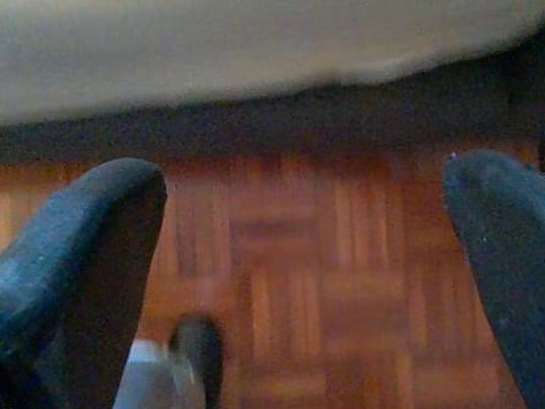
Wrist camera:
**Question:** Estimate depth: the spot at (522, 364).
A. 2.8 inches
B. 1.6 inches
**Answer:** A. 2.8 inches

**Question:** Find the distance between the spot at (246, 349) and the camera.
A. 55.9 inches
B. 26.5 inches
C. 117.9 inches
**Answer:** B. 26.5 inches

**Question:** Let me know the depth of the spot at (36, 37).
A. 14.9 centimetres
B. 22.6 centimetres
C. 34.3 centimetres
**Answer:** C. 34.3 centimetres

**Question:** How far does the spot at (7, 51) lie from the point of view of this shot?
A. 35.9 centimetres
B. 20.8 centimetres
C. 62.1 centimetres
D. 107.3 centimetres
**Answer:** A. 35.9 centimetres

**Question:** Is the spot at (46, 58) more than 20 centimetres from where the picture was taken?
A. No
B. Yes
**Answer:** B. Yes

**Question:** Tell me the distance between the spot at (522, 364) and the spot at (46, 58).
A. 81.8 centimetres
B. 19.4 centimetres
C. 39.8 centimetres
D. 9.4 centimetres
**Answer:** C. 39.8 centimetres

